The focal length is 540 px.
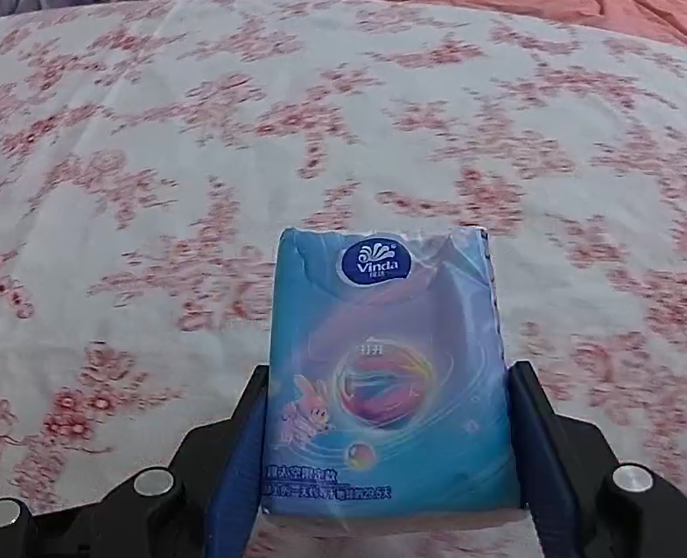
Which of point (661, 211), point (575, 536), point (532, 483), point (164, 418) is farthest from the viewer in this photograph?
point (661, 211)

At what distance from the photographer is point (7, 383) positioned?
0.16 meters

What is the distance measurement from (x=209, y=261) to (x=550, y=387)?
0.13 meters

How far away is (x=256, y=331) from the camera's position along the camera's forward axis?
0.18 metres

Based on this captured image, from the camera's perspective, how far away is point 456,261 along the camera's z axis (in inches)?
4.91

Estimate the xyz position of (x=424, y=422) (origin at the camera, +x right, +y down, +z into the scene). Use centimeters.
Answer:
(1.5, 2.8, 10.2)

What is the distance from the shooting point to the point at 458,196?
218 mm

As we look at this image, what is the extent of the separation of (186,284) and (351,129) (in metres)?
0.11

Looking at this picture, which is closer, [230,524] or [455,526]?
[230,524]

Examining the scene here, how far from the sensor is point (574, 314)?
0.18 meters

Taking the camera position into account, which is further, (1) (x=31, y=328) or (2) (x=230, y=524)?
(1) (x=31, y=328)

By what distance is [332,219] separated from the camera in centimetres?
20.7

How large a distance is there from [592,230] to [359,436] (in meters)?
0.15

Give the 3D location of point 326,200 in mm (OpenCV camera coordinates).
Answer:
(-7, -31, 214)

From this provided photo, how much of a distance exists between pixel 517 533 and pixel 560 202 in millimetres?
141

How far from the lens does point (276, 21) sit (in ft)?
1.03

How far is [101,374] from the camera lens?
163 mm

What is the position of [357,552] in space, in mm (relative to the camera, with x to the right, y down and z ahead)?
(2, 74, 132)

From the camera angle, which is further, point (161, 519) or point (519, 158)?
point (519, 158)

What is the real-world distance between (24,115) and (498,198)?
252 mm

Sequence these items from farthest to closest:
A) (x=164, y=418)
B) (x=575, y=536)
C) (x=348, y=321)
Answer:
(x=164, y=418)
(x=348, y=321)
(x=575, y=536)

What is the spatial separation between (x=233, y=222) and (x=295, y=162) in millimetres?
43

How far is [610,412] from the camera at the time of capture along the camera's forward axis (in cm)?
15.7
